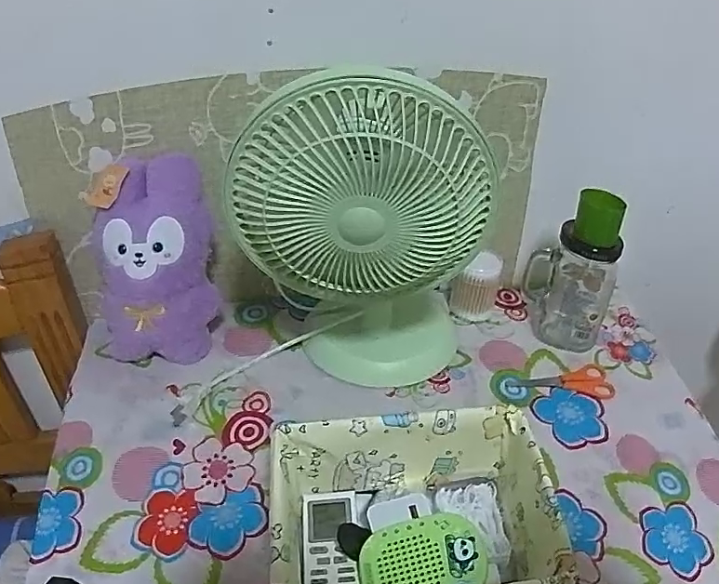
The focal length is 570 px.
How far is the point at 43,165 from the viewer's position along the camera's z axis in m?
0.559

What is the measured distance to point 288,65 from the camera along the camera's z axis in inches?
21.98

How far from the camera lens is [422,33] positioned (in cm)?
55.9

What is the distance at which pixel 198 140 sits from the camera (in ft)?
1.920

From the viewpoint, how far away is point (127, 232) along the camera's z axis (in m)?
0.556

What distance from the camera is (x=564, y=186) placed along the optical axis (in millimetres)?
686

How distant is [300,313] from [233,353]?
0.334ft

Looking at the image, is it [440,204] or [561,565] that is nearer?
[561,565]

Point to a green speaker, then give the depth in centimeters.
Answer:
(419,562), 36.4 centimeters

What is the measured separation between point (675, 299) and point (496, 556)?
61.7cm

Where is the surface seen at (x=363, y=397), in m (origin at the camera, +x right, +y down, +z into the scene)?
(0.004, 0.107, 0.573)

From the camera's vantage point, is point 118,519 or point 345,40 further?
point 345,40

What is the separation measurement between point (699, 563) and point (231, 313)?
58.2cm

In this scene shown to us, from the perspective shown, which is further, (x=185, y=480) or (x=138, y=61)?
(x=138, y=61)

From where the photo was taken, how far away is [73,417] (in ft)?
1.779

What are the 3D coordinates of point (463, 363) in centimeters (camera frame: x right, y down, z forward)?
(11.5, 7.6, 61.8)

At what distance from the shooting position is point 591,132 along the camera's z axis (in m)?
0.647

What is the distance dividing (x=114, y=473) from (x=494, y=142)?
54.1 centimetres
